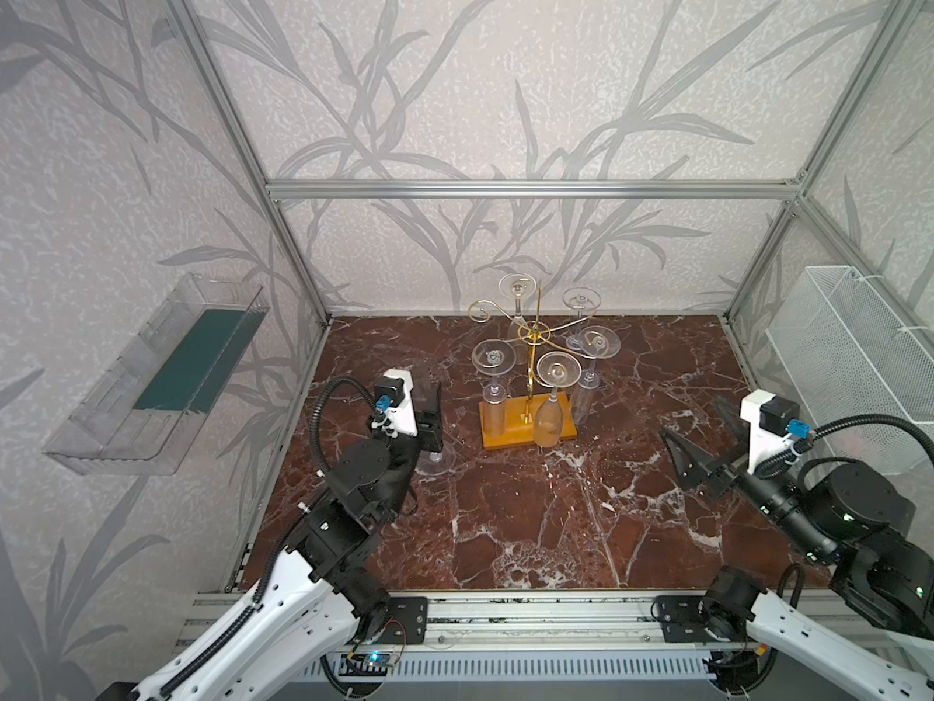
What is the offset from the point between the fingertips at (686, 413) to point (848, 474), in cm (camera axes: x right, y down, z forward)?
8.6, 3.5, -16.8
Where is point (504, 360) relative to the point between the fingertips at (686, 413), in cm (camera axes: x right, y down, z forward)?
-24.8, -6.8, 12.0
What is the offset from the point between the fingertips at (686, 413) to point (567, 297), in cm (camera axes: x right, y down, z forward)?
-13.0, -18.5, 22.5
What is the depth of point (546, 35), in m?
0.768
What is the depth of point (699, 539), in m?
0.847
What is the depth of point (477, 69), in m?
0.804
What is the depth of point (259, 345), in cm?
98.6
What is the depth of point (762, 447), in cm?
47.8
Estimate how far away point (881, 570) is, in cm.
42.2
